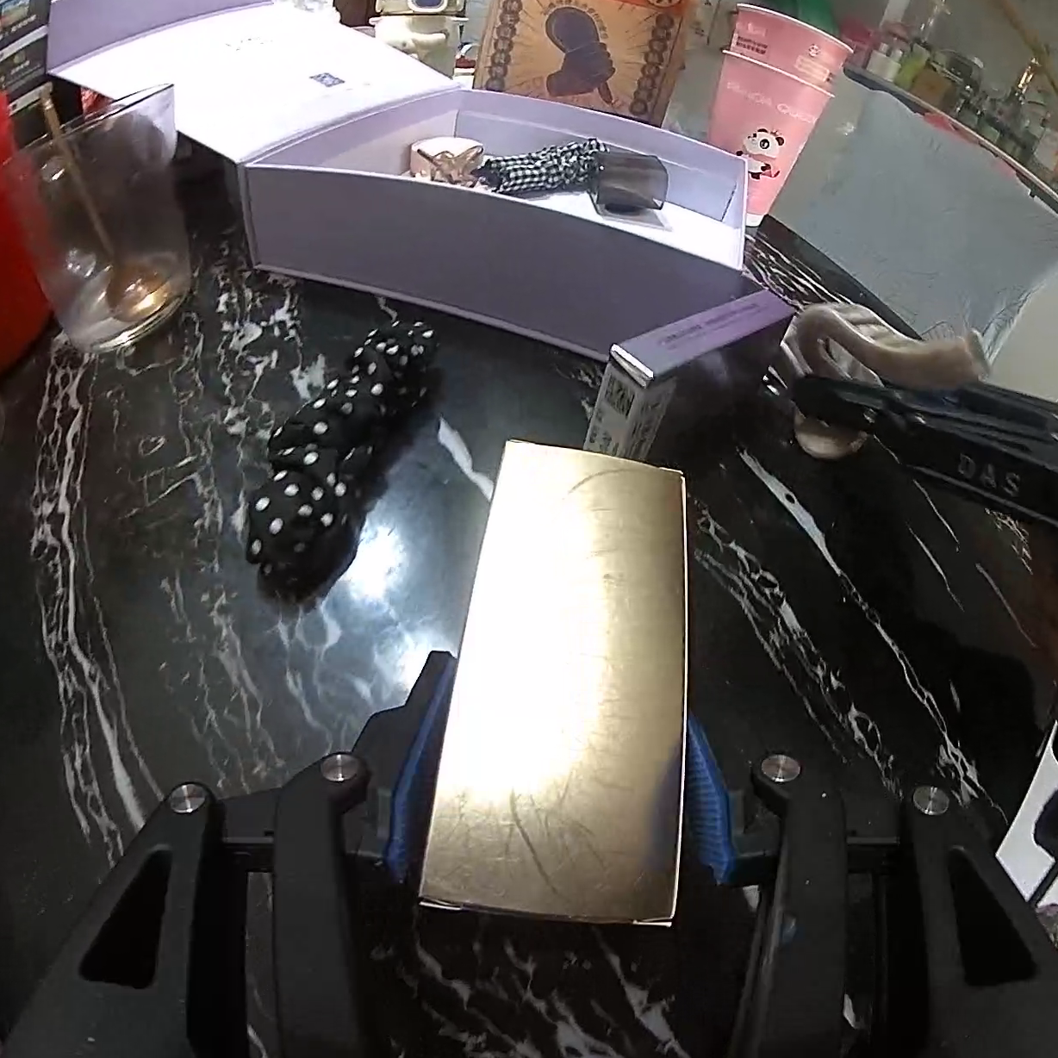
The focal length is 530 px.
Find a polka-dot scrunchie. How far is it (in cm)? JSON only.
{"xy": [300, 524], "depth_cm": 12.4}
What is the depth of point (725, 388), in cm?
17.3
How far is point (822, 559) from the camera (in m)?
0.172
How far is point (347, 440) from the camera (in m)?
0.142
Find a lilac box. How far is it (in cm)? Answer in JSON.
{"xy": [314, 111], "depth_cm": 20.1}
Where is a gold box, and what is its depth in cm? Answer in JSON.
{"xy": [563, 749], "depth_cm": 8.3}
